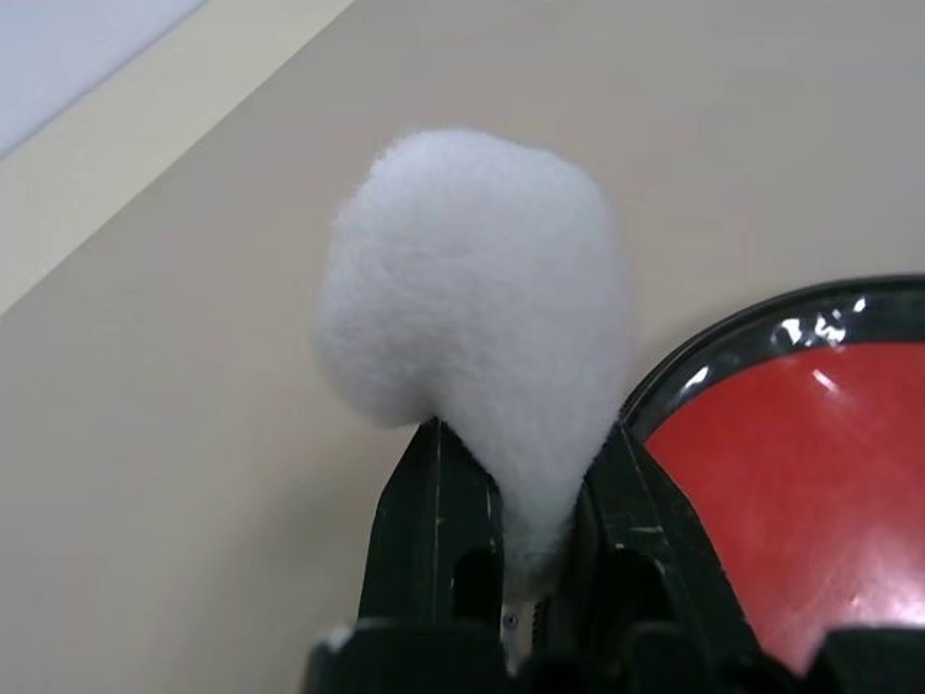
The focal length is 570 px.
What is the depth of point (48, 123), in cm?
42.7
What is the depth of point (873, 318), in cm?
15.4
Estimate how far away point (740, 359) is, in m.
0.160
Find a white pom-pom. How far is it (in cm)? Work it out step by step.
Location: (479, 304)
Edge pixels: (323, 298), (617, 410)
Apparent span = √((617 − 323)² + (410 − 298)²) = 315 px
Real span ≈ 4.0 cm
Depth = focal length × real span ÷ apparent span = 570 × 4.0 ÷ 315 = 7.2 cm
